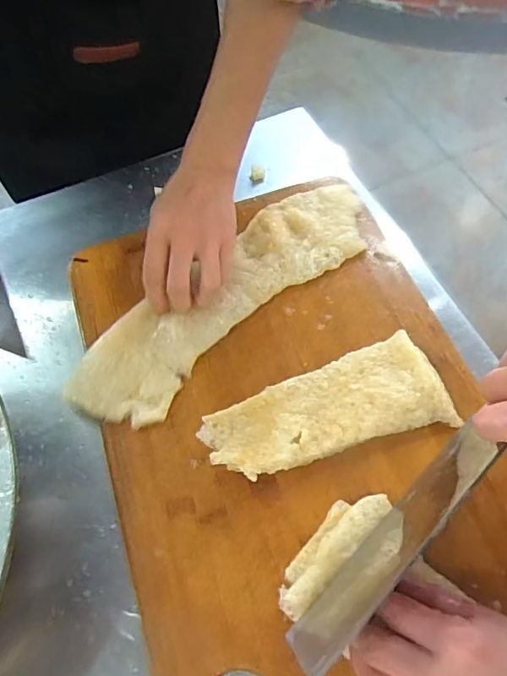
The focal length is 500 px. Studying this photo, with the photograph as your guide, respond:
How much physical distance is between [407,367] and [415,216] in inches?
47.17

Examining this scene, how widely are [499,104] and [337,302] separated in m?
1.58

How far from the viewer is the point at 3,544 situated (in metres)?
0.29

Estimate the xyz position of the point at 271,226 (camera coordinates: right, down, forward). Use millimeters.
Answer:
(17, -107, 478)

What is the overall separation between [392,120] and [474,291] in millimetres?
719

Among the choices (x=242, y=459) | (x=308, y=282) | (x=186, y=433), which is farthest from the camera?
(x=308, y=282)

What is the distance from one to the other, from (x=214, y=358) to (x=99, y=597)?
0.20 m

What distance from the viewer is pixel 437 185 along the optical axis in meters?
1.56

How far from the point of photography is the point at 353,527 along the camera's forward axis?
13.49 inches

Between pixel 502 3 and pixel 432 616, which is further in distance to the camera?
pixel 502 3

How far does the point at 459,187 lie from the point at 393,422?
138.0cm

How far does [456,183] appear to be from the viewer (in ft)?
5.09

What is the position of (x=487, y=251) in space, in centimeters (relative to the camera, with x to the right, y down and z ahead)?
(64.6, -23.9, 137.3)

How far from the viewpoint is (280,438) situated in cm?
37.3

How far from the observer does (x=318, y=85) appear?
1.58 meters

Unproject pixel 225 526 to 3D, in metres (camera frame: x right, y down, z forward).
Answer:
(-0.021, 0.139, 0.366)

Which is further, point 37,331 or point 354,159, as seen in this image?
point 354,159

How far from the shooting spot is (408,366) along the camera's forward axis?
1.315ft

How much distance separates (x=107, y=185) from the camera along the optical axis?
1.811 feet

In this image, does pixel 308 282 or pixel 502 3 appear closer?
pixel 308 282

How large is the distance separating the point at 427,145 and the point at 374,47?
41.5 centimetres

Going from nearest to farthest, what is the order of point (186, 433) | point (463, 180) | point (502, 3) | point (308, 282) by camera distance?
point (186, 433), point (308, 282), point (463, 180), point (502, 3)

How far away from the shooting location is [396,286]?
1.497 ft
